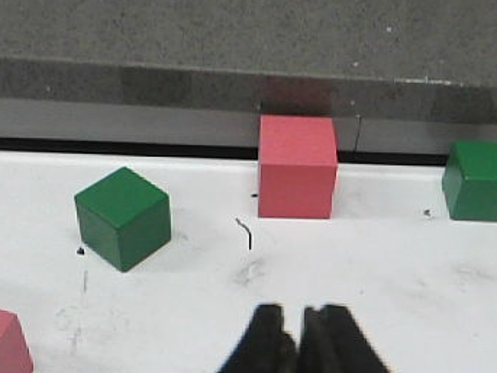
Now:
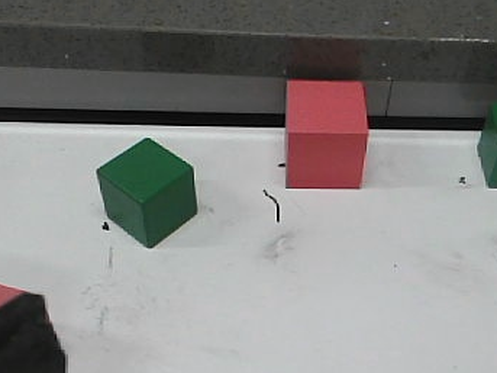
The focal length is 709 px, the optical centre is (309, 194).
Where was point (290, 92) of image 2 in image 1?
[263, 126]
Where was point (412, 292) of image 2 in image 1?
[377, 317]
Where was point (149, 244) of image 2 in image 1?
[124, 269]
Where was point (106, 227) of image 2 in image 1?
[81, 251]
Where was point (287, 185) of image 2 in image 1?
[259, 214]
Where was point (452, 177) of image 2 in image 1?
[418, 210]
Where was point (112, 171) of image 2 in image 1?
[89, 198]
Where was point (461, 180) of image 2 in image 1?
[426, 213]
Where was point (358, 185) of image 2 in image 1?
[327, 215]
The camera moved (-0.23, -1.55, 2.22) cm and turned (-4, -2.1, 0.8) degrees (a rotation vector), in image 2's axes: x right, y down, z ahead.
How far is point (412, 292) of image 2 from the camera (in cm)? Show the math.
Same point in image 1: (377, 317)
Lens distortion: small
Without the rotation = (377, 317) rotated by (4, 2.1, -0.8) degrees = (404, 266)
Disparity in y = 266 − 292 = -26 px
Pixels from centre = 266 − 194 = 72 px
Depth = (focal length × move down − pixels from centre × move ahead) ÷ disparity = (709 × (-1.55) − 72 × 2.22) ÷ (-26) = (-1098.95 − 159.84) ÷ (-26) = -1258.79 ÷ (-26) = 48.4 cm
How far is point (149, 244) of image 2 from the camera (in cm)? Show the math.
Same point in image 1: (124, 269)
Lens distortion: small
Without the rotation = (124, 269) rotated by (4, 2.1, -0.8) degrees = (153, 221)
Disparity in y = 221 − 244 = -23 px
Pixels from centre = 221 − 194 = 27 px
Depth = (focal length × move down − pixels from centre × move ahead) ÷ disparity = (709 × (-1.55) − 27 × 2.22) ÷ (-23) = (-1098.95 − 59.94) ÷ (-23) = -1158.89 ÷ (-23) = 50.4 cm
